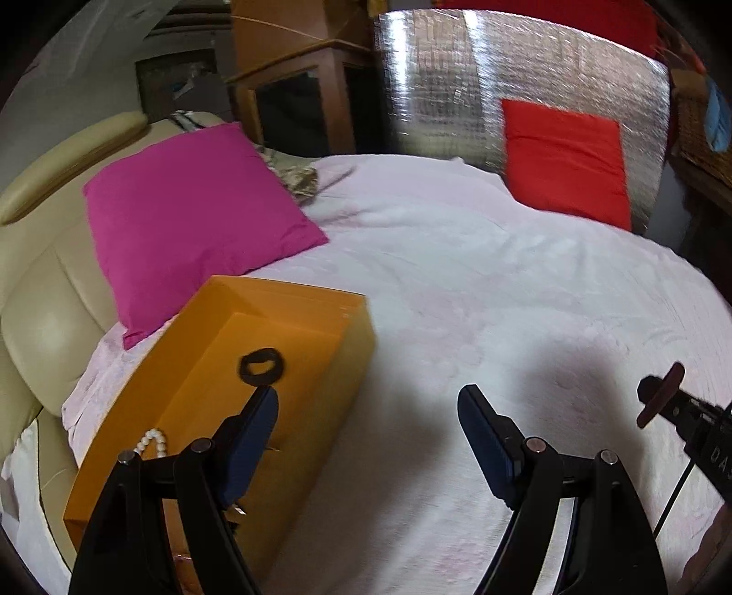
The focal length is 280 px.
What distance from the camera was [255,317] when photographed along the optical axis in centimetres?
32.1

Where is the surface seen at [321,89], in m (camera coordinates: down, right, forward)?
(-0.671, -0.132, 0.632)

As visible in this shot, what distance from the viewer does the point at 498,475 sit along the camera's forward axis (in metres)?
0.070

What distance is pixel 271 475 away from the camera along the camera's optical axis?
13.6 centimetres

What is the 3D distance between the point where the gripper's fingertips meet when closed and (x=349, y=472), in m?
0.100

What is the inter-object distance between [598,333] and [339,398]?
286 mm

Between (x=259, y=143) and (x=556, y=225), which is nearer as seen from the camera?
(x=556, y=225)

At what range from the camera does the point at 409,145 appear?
0.865m

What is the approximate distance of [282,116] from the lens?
2.450ft

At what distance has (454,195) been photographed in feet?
1.611

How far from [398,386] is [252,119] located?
3.310ft

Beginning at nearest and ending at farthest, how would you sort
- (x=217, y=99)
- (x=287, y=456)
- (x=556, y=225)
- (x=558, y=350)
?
(x=287, y=456), (x=558, y=350), (x=556, y=225), (x=217, y=99)

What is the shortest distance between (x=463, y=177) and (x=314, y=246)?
13.03 inches

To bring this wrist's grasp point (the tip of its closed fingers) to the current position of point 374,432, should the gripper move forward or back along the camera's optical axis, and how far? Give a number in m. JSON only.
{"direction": "forward", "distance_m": 0.078}

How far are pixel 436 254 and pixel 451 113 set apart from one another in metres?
0.683

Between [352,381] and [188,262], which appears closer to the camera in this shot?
[352,381]

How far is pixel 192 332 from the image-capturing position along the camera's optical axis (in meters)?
0.276

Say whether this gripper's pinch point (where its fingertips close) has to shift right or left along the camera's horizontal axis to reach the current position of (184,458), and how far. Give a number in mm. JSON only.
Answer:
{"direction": "left", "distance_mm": 52}

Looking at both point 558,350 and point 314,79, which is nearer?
point 558,350

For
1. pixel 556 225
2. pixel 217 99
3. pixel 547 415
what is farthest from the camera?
pixel 217 99

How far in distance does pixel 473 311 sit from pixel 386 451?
0.585ft

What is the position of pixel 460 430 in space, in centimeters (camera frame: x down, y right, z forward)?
(9.1, 7.5, 19.9)

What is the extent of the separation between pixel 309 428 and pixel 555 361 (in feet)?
0.757

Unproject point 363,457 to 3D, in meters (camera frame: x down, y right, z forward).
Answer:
(0.108, -0.002, 0.194)

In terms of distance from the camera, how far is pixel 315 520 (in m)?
0.160

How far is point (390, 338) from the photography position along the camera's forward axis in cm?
28.1

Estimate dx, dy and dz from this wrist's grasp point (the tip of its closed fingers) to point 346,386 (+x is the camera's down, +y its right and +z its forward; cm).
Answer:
(2.0, -1.5, 8.1)
